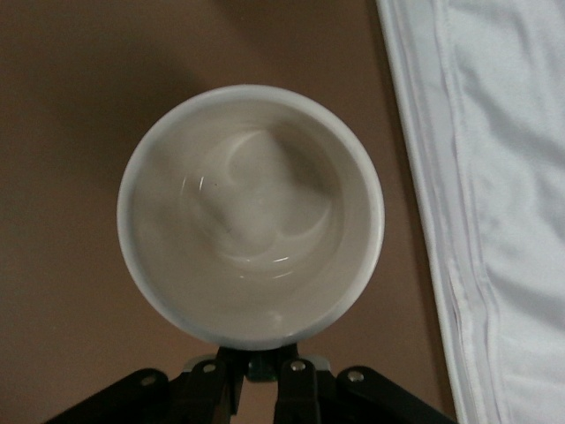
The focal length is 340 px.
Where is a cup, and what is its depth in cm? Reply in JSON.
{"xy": [252, 211], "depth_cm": 19.6}
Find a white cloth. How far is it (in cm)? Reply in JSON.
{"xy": [479, 65], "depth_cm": 25.2}
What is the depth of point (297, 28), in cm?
25.2
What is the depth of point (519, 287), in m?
0.273
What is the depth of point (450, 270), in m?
0.271
